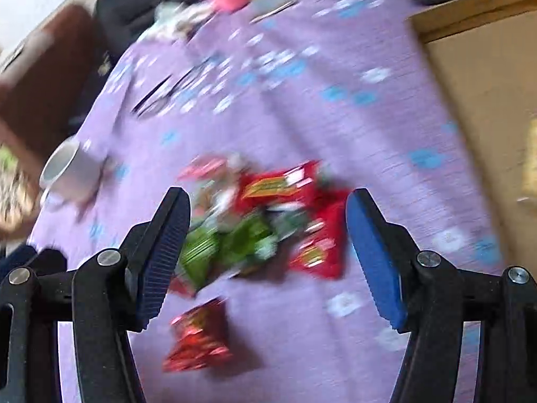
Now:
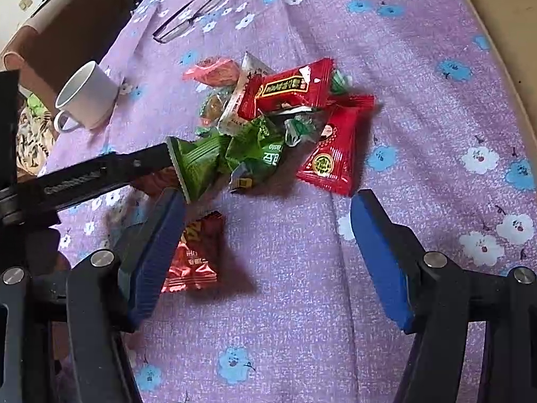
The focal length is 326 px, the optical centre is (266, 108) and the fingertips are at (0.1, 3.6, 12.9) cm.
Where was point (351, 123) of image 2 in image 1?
[335, 216]
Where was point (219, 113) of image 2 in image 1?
[210, 204]
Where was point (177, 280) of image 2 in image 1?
[190, 360]
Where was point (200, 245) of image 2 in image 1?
[211, 329]
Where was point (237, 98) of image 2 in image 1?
[228, 196]
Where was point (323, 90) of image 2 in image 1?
[309, 190]
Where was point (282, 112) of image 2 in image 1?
[272, 208]
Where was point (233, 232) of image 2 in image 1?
[236, 314]
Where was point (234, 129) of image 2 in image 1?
[228, 225]
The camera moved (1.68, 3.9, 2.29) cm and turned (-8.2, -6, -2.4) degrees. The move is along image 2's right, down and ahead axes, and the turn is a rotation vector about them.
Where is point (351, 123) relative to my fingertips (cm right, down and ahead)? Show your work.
Same point in image 1: (335, 216)
Lens distortion: too large to triangulate
Depth by eye ≈ 20.0 cm
Right of the camera ≈ 5.4 cm
Down from the camera ≈ 0.9 cm
From the fingertips = (right, down, depth) − fingertips = (5.4, 0.9, 20.0) − (0.1, 3.6, 12.9) = (5.3, -2.7, 7.1) cm
Would the fingertips close on that exact spot? no
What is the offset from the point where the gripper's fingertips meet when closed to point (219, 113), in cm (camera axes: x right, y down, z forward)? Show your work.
Same point in image 1: (210, 204)
Lens distortion: too large to triangulate
Depth by eye ≈ 26.7 cm
Right of the camera = (x − centre x) × depth / focal length = (219 − 266) × 26.7 / 326 = -3.8 cm
Down from the camera = (y − centre y) × depth / focal length = (113 − 108) × 26.7 / 326 = 0.4 cm
From the fingertips = (right, down, depth) − fingertips = (-3.8, 0.4, 26.7) − (0.1, 3.6, 12.9) = (-3.9, -3.2, 13.8) cm
Would the fingertips close on that exact spot? no
